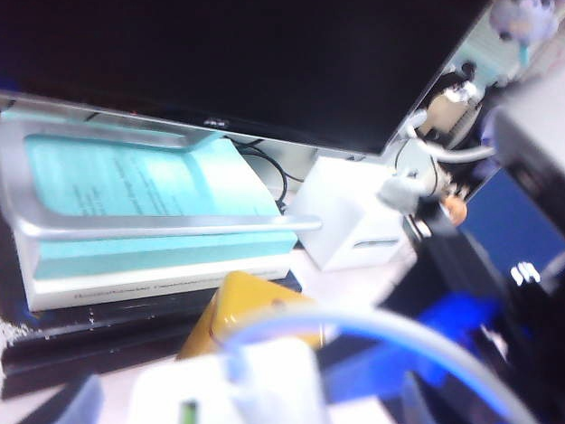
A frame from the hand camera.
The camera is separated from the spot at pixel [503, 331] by 12.9 centimetres.
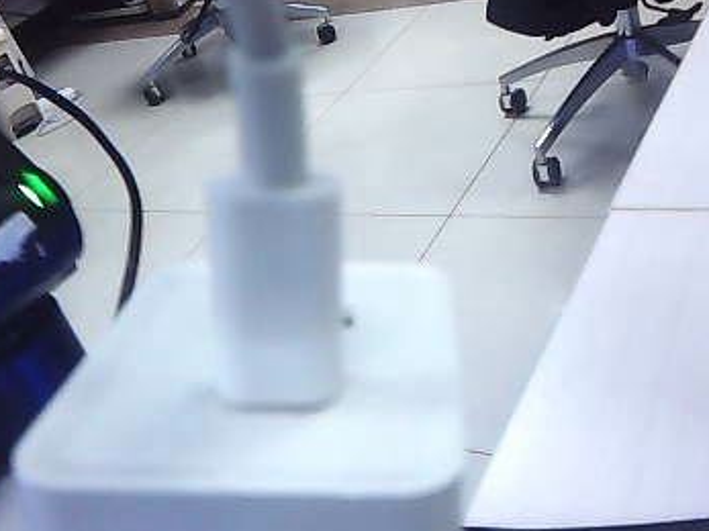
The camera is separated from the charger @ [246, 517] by 6.7 centimetres.
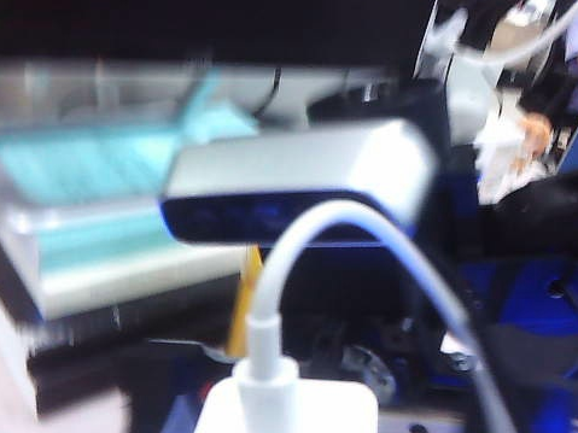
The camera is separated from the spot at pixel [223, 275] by 43.9 centimetres.
